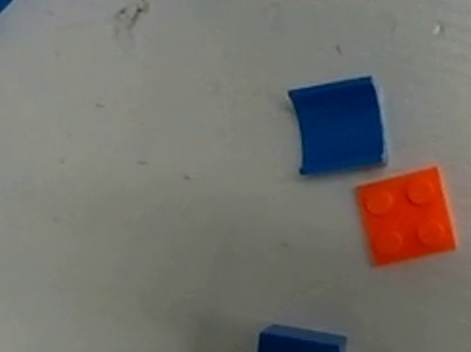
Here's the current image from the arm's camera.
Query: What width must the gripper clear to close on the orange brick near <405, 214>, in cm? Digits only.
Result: 1.6
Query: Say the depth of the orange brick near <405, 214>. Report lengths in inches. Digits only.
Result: 5.7
